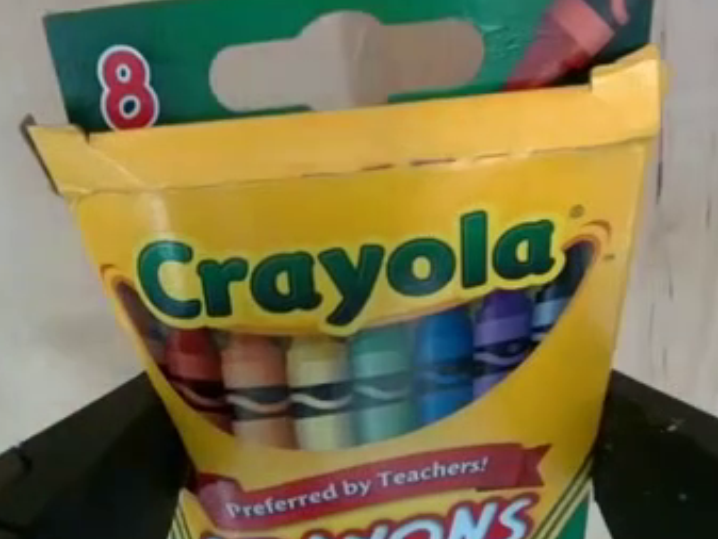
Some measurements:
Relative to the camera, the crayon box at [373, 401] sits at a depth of 85 mm.
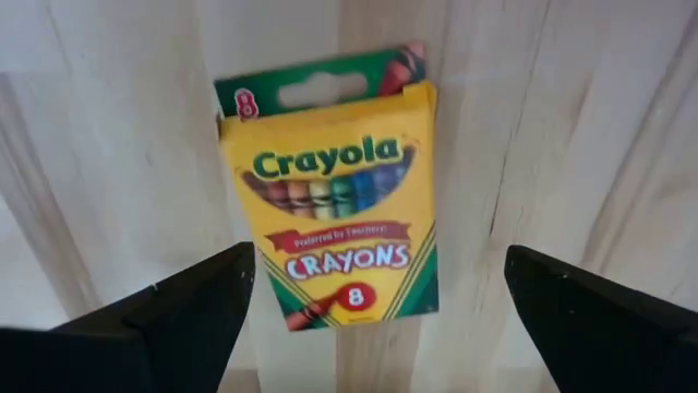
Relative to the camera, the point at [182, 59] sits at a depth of 114 mm.
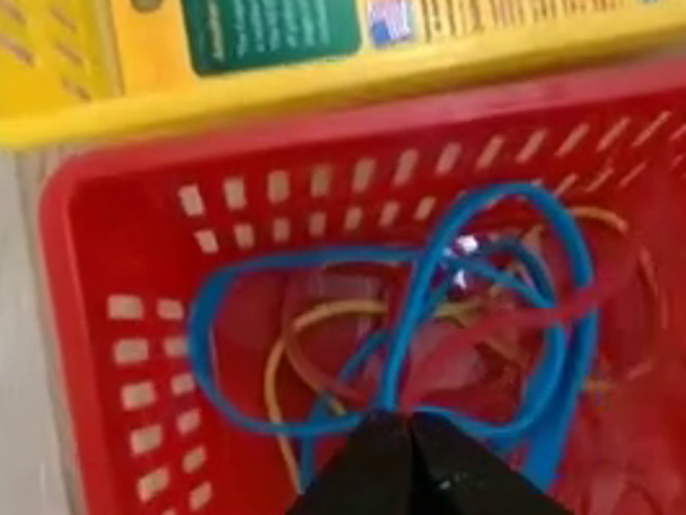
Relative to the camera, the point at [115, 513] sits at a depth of 112 mm.
